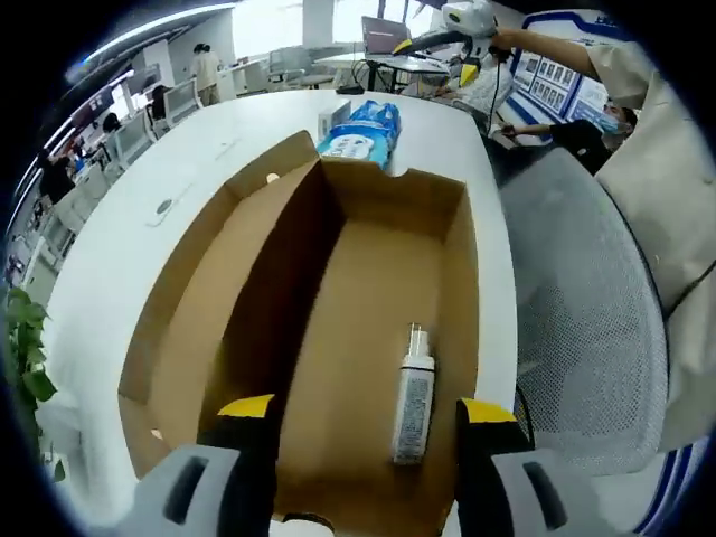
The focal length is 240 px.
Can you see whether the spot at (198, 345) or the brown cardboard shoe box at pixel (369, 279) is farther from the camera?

the brown cardboard shoe box at pixel (369, 279)

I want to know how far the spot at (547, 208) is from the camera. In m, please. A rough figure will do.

0.27 metres

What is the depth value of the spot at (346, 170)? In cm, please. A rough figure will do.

22 centimetres

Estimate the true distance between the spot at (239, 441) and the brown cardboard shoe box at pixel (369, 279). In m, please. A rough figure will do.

0.20 metres

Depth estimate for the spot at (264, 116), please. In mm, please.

475 millimetres

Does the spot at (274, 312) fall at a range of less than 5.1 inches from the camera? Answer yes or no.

no

